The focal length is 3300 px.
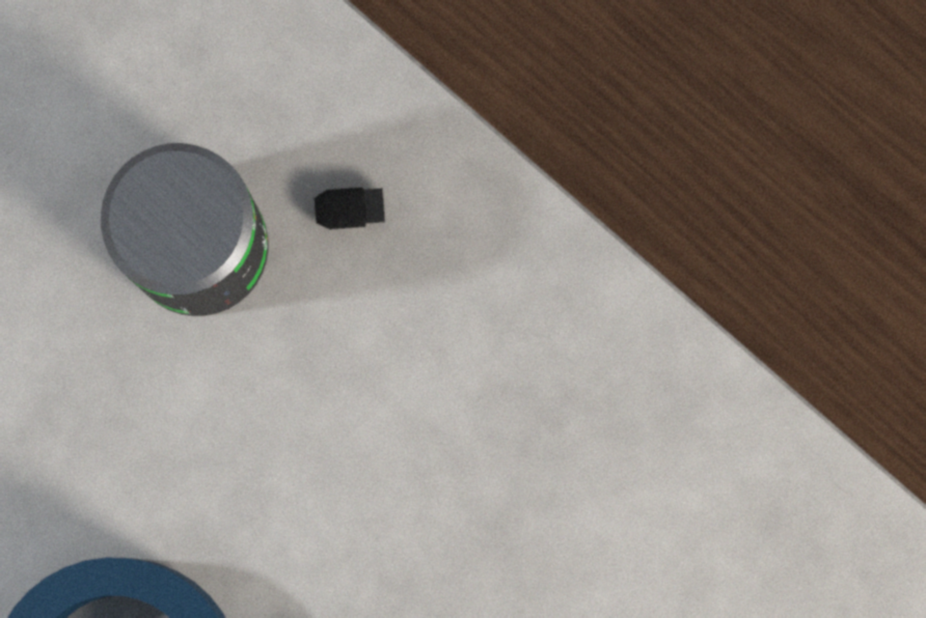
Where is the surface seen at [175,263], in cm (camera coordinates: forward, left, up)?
(142.1, 12.4, 2.0)

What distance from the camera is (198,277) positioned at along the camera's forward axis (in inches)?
55.92

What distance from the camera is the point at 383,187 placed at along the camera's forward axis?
154.6 centimetres

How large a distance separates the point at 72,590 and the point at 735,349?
326mm

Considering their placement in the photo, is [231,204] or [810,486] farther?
[810,486]

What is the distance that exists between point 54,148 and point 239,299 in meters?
0.12

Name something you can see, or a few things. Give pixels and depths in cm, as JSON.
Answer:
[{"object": "can", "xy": [184, 229], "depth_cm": 142.2}]

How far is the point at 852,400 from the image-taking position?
89.66 inches

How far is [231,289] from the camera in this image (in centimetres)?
147.3

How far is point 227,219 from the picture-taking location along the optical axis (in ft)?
4.67

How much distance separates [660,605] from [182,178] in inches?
12.07

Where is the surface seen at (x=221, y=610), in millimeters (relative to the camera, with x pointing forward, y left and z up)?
(1526, 112, -139)

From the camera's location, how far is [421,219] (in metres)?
1.54

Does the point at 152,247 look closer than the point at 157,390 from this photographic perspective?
Yes

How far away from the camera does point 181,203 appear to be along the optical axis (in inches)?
56.03

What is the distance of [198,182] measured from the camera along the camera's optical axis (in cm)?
142.4

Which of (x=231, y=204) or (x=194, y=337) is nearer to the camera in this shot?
(x=231, y=204)

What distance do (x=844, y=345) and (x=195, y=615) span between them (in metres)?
0.89
